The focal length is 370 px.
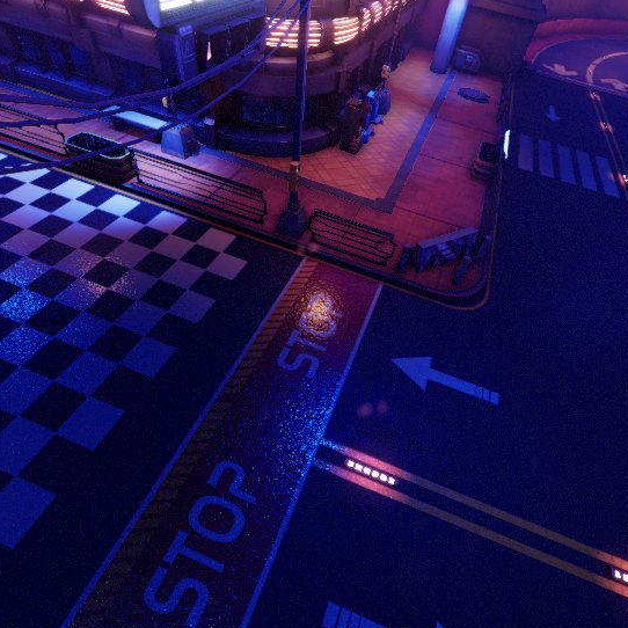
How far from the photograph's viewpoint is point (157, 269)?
11.2 meters

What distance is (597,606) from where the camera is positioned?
6595 millimetres

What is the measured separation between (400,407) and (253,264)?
20.2 feet

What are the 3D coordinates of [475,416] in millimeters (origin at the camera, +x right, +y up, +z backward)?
(4022, -2547, -8940)

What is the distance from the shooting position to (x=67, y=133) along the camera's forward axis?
15157mm

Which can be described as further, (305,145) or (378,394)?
(305,145)

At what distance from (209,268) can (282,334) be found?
3.29 meters

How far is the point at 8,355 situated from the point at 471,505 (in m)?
10.8

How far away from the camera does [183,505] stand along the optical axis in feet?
23.6

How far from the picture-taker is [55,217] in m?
12.2

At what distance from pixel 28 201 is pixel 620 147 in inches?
1168

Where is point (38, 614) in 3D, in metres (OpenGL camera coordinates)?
(-4.31, -4.74, -6.07)

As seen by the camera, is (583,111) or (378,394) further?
(583,111)

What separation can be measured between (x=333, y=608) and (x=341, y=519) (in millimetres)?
1391

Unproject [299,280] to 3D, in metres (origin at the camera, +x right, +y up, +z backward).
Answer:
(-0.42, 1.00, -11.42)

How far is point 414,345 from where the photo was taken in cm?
1020

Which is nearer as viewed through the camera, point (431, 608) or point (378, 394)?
point (431, 608)

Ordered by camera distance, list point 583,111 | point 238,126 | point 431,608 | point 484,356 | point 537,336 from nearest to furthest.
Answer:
point 431,608 < point 484,356 < point 537,336 < point 238,126 < point 583,111

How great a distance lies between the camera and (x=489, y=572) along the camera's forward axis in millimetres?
6828

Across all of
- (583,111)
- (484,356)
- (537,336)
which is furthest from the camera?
(583,111)

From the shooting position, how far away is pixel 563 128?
879 inches

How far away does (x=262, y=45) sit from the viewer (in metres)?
6.93

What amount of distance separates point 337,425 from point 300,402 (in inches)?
40.5
